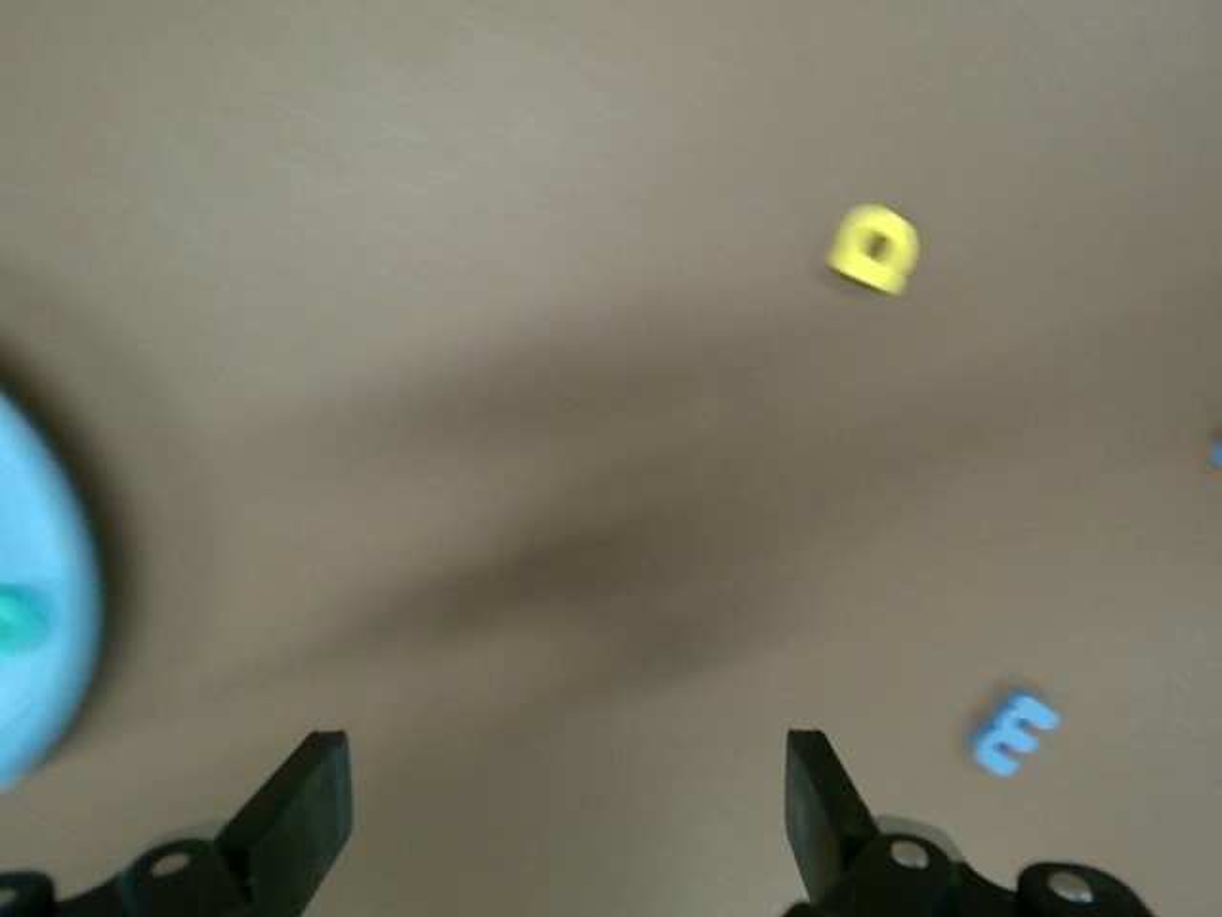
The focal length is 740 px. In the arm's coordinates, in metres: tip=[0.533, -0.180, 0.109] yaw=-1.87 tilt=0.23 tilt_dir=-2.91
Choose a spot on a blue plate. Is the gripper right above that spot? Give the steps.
Blue plate: at (48, 554)
Spot straight below the gripper: (551, 547)
Gap right in the picture ≈ -0.164 m
Gap up in the picture ≈ 0.014 m
Picture right, in the arm's axes = (cos(yaw), sin(yaw)) = (cos(-1.87), sin(-1.87)) = (-0.295, -0.956)
Picture up, in the arm's axes = (-sin(yaw), cos(yaw)) = (0.956, -0.295)
Move = gap right * picture right + gap up * picture up = -0.164 * (-0.295, -0.956) + 0.014 * (0.956, -0.295) = (0.062, 0.153) m
Target = tip + move = (0.533, -0.180) + (0.062, 0.153) = (0.595, -0.027) m
Length of the move = sqrt(0.062^2 + 0.153^2) = 0.165 m
Lined up (within 0.02 m)? 0.165 >= 0.02, so no
